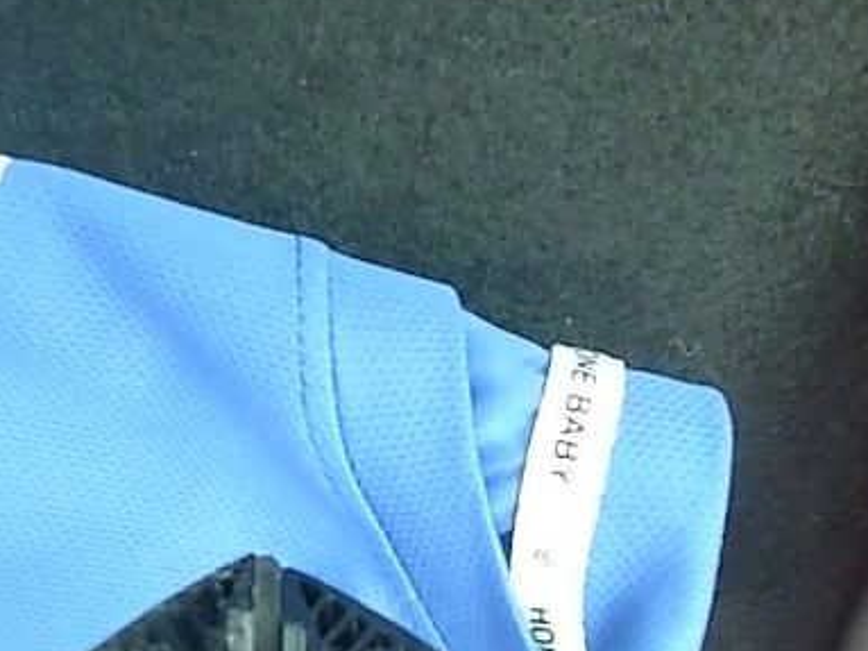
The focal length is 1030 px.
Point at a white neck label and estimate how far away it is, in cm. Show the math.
Pixel: (572, 466)
Edge pixels: (515, 524), (594, 531)
Size in pixels = √((594 − 515)² + (531 − 524)²) = 79 px
True size ≈ 1.1 cm
Distance from the camera = focal length × true size / size in pixels = 1030 × 1.1 / 79 = 14.3 cm
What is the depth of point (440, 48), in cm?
15.8
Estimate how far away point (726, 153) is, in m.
0.16
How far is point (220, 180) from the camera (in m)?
0.16
